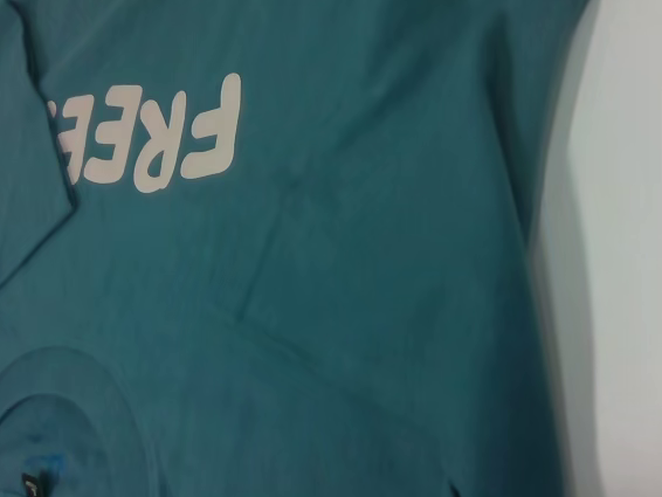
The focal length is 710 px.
**Tell me the distance from the viewpoint to the shirt @ (353,254). In inches, please.**
~9.9 in.

**Tell me the distance from the viewpoint to the spot at pixel (409,289). In inches, please.**
~9.2 in.

**Tell me the distance from the viewpoint to the spot at pixel (584,453). In inches, please.**
~7.7 in.

**Tell me the distance from the viewpoint to the spot at pixel (2,11). In inches, please.**
~18.6 in.

**Tell me the distance from the viewpoint to the spot at pixel (609,352). In inches, please.**
~7.8 in.

**Tell me the distance from the viewpoint to the spot at pixel (454,422). In inches, please.**
~8.5 in.

**I need to know: is the spot at pixel (32,190) over 10 in from the camera?**
Yes.

**Can you tell if the spot at pixel (177,280) is more than 23 in away from the camera?**
No.

